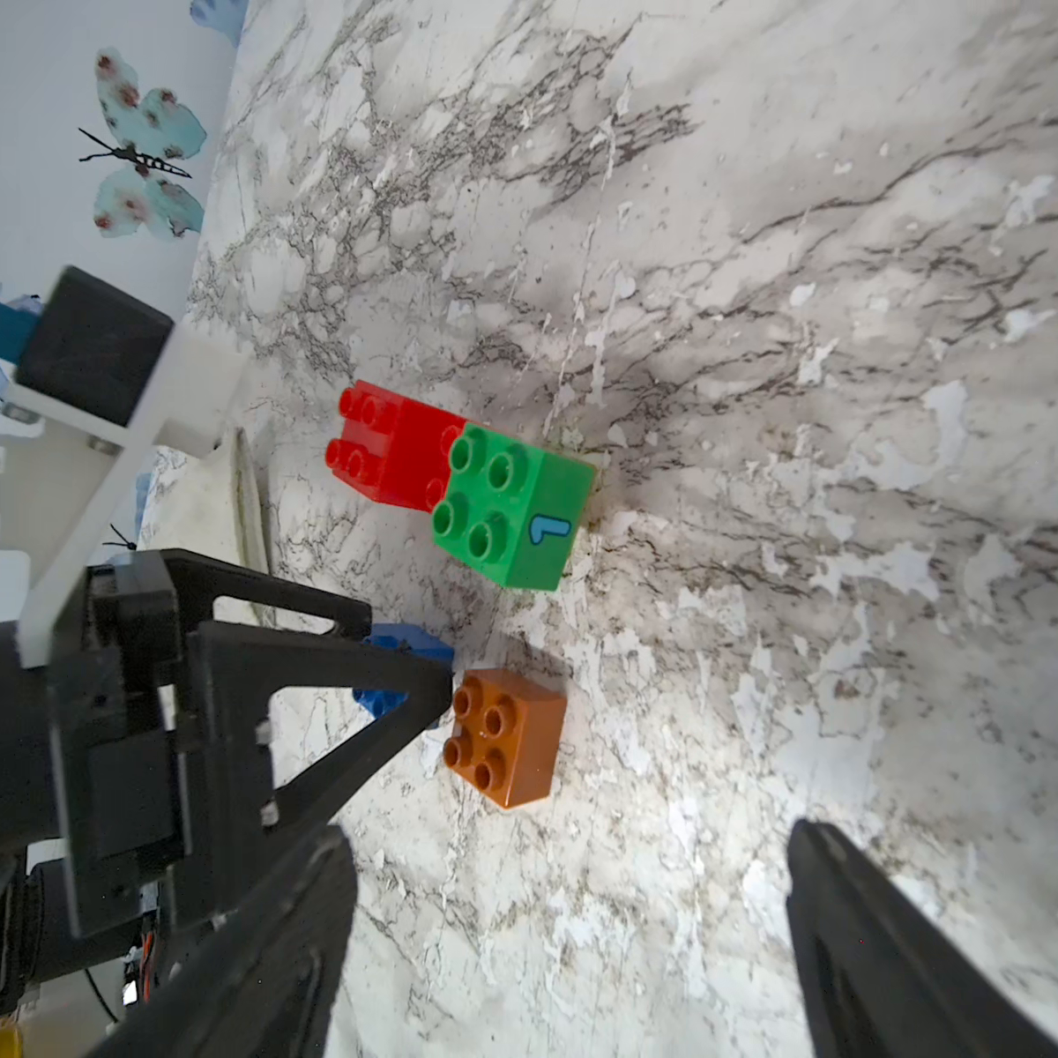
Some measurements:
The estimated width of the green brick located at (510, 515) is 1.3 in.
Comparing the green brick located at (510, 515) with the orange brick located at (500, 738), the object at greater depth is the orange brick.
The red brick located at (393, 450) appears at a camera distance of 6.8 in.
